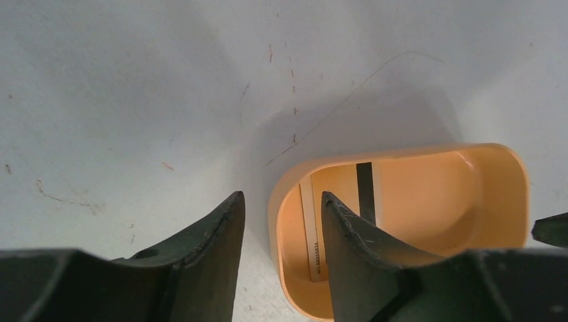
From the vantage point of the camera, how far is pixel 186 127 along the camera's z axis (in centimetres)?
19.0

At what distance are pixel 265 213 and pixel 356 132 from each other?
9.1 centimetres

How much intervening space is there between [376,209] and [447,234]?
0.074m

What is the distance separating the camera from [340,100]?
0.213 meters

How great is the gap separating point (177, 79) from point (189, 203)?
82mm

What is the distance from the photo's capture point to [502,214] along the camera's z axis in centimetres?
22.6

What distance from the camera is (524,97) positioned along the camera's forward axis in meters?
0.252

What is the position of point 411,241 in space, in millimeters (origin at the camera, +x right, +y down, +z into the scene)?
(103, 65, 235)

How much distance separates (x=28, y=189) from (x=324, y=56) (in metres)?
0.209

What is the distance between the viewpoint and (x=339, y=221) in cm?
9.8

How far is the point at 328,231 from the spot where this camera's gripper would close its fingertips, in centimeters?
4.6

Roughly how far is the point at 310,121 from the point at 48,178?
0.563 feet

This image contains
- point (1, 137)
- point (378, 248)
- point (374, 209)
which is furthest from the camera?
point (374, 209)

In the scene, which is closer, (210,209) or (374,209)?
(210,209)

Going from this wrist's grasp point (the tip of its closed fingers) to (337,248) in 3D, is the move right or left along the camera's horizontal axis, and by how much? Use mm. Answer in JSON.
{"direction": "right", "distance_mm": 18}

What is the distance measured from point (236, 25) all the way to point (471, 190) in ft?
0.749

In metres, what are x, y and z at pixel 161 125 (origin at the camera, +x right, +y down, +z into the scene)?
(-0.081, -0.024, 0.186)

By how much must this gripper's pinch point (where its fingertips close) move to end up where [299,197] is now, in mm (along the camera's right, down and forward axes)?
(11, 8, 59)

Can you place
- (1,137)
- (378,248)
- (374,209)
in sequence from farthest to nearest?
(374,209), (1,137), (378,248)

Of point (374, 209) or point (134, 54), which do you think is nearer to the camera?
point (134, 54)

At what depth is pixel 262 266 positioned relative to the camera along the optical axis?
212 mm

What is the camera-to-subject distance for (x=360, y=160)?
202mm

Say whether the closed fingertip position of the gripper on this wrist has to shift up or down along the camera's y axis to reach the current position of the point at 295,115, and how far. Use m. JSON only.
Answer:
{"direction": "up", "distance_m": 0.051}

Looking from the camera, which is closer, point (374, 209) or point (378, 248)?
point (378, 248)

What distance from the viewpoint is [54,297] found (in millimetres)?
31

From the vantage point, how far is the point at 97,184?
181 mm

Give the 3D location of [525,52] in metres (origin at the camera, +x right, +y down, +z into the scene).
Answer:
(0.209, -0.095, 0.248)
